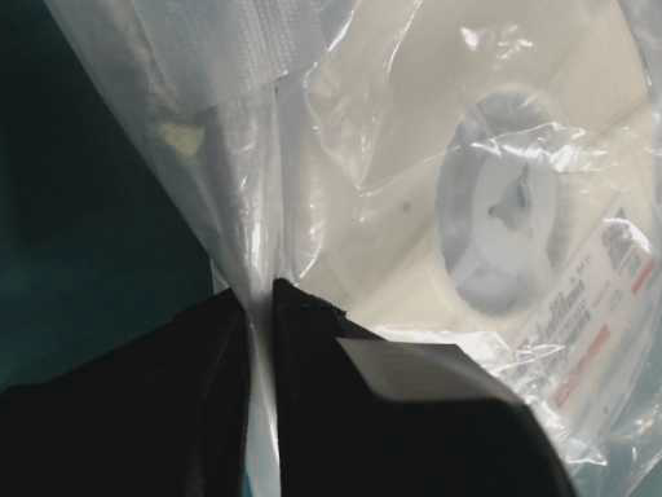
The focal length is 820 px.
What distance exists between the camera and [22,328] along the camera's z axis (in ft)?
0.464

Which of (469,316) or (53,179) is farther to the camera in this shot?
(469,316)

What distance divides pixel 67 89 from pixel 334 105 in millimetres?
59

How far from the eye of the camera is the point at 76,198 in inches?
5.65

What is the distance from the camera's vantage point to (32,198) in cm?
13.8

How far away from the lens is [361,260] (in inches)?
7.33

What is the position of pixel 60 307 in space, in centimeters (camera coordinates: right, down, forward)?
(-4.9, 1.1, 14.5)

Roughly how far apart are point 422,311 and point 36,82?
102 mm

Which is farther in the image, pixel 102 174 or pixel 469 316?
pixel 469 316

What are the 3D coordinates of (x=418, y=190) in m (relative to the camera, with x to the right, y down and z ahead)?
(0.020, -0.013, 0.193)

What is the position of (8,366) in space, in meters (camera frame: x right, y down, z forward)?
(-0.056, 0.021, 0.141)

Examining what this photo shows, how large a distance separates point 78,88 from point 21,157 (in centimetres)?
2.5

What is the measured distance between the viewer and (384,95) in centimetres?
18.8

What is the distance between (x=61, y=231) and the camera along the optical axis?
143mm

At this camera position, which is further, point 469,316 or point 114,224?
point 469,316

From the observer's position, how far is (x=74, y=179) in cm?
14.2

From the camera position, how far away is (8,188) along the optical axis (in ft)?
0.443

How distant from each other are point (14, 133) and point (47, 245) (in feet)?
0.066

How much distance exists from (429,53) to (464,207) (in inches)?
1.46

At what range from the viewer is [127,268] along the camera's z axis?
15.3cm

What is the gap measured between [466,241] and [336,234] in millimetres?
37
